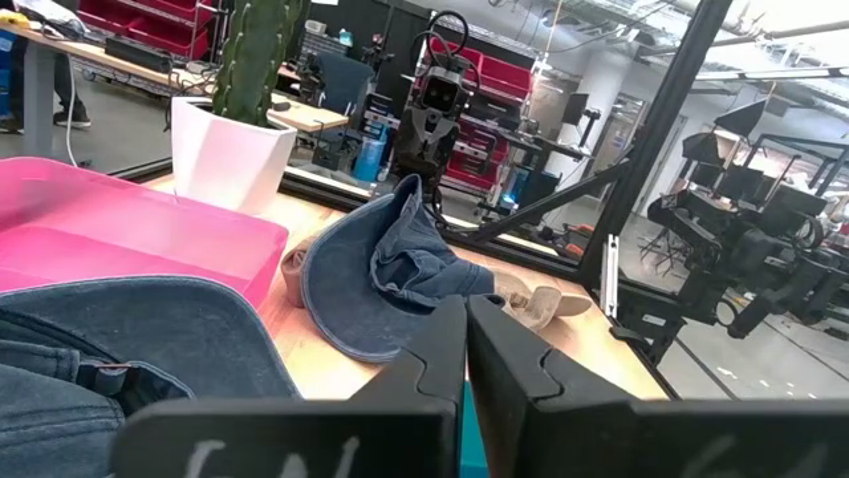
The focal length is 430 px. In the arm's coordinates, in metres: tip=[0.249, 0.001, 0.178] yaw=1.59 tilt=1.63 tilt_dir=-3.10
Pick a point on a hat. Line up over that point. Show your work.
Hat: pixel (385, 270)
Where the gripper would land: below the image
Error right in the image ≈ -0.019 m
Error up in the image ≈ 0.328 m
Image right, in the arm's axes = (cos(yaw), sin(yaw)) = (cos(1.59), sin(1.59)) = (-0.019, 1.000)
Image up, in the arm's axes = (-sin(yaw), cos(yaw)) = (-1.000, -0.019)
Move = error right · image right + error up · image up = -0.019 · (-0.019, 1.000) + 0.328 · (-1.000, -0.019) = (-0.328, -0.025) m
Goal = tip + move = (0.249, 0.001) + (-0.328, -0.025) = (-0.079, -0.024) m
Length of the move = √((-0.328)² + (-0.025)²) = 0.329 m
Lined up to begin with (within 0.02 m)? 0.329 ≥ 0.02, so no
